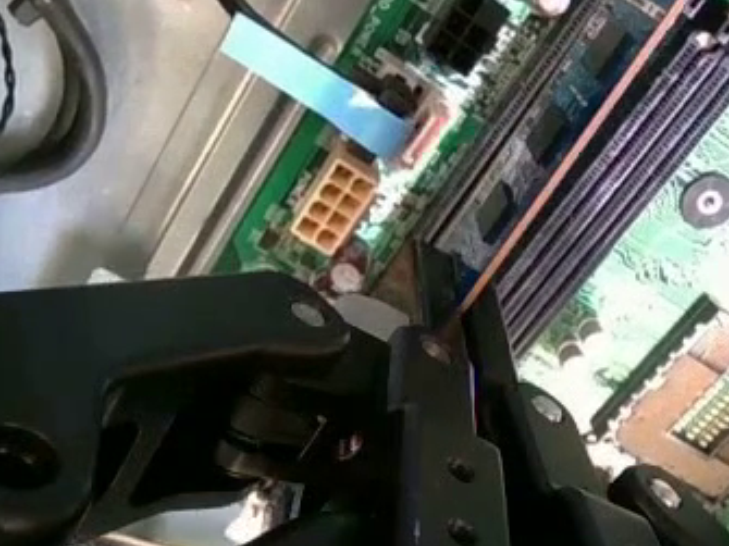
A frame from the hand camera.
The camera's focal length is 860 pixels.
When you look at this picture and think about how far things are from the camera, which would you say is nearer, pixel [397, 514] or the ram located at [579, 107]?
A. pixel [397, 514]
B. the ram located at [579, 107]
A
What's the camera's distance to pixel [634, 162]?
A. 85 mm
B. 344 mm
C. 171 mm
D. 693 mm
C
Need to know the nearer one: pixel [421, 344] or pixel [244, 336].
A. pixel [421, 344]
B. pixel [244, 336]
B
